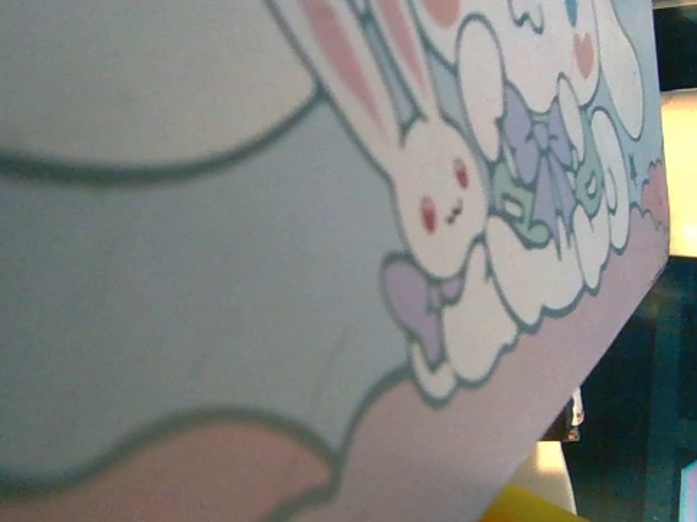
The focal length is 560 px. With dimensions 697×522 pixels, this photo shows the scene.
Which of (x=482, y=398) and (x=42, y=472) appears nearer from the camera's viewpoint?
(x=42, y=472)

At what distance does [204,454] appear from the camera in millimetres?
38

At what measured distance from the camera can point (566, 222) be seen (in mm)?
84

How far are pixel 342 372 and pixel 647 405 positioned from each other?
638 mm

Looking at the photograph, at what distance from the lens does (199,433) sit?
0.038 m

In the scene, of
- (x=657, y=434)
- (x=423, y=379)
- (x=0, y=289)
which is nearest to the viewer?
(x=0, y=289)

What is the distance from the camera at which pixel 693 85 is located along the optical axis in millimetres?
633

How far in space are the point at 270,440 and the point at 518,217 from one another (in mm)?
45

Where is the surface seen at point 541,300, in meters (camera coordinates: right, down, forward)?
(0.026, 0.005, 0.076)

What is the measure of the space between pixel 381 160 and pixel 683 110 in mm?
448

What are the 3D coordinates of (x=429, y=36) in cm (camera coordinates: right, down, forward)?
(0.9, -2.5, 6.2)

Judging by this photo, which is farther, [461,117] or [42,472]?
[461,117]

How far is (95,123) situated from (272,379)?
22 millimetres

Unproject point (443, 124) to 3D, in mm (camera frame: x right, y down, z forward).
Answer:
(10, -15, 62)

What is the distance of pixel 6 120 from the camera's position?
1.24 inches

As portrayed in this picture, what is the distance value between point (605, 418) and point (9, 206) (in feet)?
2.167

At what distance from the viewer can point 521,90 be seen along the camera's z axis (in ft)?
0.250

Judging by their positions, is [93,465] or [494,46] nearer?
[93,465]

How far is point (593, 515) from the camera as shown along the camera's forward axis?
58.3 centimetres

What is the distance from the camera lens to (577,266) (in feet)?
0.282

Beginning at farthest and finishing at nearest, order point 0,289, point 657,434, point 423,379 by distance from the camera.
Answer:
point 657,434
point 423,379
point 0,289

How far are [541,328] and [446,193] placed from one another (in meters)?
0.027

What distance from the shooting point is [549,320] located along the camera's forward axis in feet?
0.255
